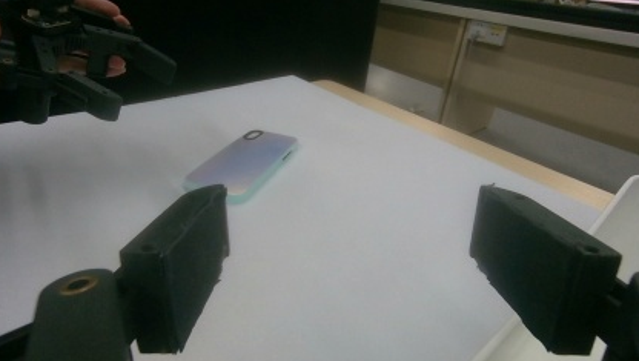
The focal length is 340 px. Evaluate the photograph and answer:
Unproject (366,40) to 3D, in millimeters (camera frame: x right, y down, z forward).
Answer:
(203, -605, 1443)

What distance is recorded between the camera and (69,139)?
0.425 meters

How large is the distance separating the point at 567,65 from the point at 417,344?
1568 mm

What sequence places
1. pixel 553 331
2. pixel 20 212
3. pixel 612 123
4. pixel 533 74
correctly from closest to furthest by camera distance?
pixel 553 331 < pixel 20 212 < pixel 612 123 < pixel 533 74

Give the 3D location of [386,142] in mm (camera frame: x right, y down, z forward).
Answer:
(94, -54, 469)

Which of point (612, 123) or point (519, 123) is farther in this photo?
point (519, 123)

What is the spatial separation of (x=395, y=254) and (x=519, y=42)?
1541mm

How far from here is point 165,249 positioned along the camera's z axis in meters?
0.063

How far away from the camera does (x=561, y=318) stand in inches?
2.69

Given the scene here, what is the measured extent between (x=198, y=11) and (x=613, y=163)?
2248 mm

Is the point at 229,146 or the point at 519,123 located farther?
the point at 519,123

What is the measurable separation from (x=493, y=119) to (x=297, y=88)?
6.673ft

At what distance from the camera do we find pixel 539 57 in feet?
4.576

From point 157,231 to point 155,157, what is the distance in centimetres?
37.0

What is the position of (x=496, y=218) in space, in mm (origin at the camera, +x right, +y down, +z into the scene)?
(47, 10, 87)

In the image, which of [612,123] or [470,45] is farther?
[470,45]

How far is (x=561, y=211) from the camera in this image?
351 mm

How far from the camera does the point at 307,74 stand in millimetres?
1520

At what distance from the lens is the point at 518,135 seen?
2114 millimetres

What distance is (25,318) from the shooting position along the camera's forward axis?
0.221 m

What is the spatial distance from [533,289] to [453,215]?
0.903ft

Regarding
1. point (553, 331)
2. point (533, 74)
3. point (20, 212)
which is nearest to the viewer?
point (553, 331)

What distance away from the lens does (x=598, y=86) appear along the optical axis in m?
1.289
